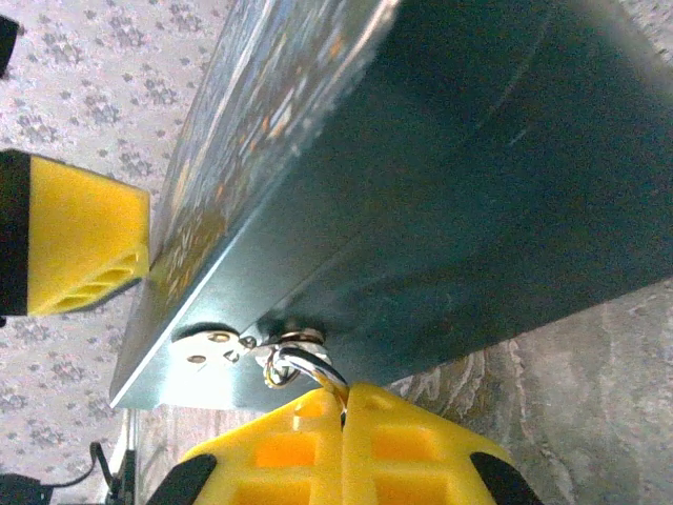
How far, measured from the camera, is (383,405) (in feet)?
0.266

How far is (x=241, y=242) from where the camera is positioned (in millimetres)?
64

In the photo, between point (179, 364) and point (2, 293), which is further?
point (2, 293)

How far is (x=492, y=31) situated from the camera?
39 millimetres

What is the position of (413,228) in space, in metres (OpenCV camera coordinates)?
(0.011, -0.004, 0.062)

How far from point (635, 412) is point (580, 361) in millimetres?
13

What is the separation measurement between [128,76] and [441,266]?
26.46 inches

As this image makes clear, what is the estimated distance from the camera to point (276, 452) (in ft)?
0.240

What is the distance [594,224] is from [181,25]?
2.300ft

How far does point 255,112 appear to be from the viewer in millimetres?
70

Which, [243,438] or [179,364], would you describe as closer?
[243,438]

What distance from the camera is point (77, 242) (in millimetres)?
137

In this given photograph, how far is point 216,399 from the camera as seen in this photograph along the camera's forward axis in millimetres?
129

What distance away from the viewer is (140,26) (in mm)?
591

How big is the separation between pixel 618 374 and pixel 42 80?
2.335 feet

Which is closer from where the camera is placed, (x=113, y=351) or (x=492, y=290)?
(x=492, y=290)

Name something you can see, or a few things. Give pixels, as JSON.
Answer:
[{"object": "metal ring", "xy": [298, 366]}]

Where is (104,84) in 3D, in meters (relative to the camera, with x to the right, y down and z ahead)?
(-0.337, -0.243, 0.587)
